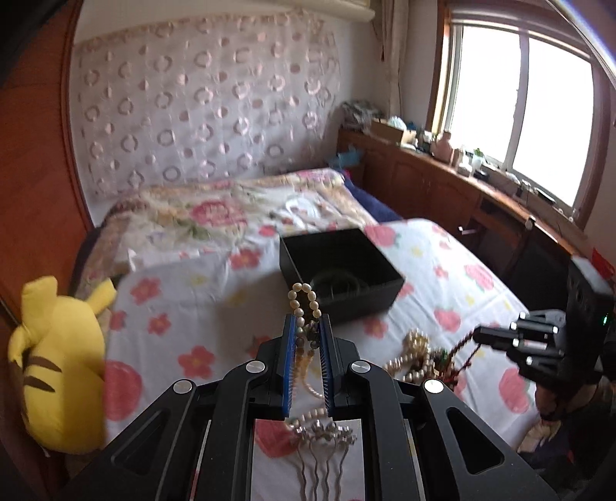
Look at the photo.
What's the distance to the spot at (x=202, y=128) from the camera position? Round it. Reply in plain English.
From where the picture was taken, the spot at (x=202, y=128) is about 154 cm away.
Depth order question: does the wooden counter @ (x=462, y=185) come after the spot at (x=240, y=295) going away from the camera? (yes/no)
yes
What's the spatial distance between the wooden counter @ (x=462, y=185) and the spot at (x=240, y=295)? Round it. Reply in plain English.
From the wooden counter @ (x=462, y=185) to the spot at (x=240, y=295) it is 143 cm.
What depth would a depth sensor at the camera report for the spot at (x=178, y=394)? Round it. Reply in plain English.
In camera coordinates, the spot at (x=178, y=394) has a depth of 6 cm.
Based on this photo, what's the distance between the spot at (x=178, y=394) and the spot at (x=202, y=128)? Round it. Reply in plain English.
Taking depth into account, the spot at (x=178, y=394) and the spot at (x=202, y=128) are 202 cm apart.
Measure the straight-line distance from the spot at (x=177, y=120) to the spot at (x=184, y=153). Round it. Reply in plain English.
From the spot at (x=177, y=120) to the spot at (x=184, y=153) it is 30 cm.
